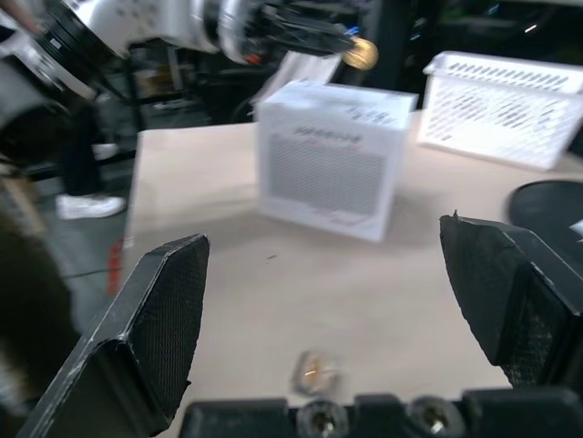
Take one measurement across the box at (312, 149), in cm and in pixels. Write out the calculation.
Physical size ≈ 16.3 cm
Edges: (257, 137), (397, 169)
Apparent size = √((397 − 257)² + (169 − 137)²) = 144 px
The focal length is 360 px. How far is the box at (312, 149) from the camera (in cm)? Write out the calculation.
Depth = focal length × physical size / apparent size = 360 × 16.3 / 144 = 40.8 cm
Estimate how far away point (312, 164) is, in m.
0.40
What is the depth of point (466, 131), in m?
0.58
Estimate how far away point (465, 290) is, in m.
0.09
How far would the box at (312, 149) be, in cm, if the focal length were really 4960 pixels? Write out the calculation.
Depth = focal length × physical size / apparent size = 4960 × 16.3 / 144 = 561.4 cm
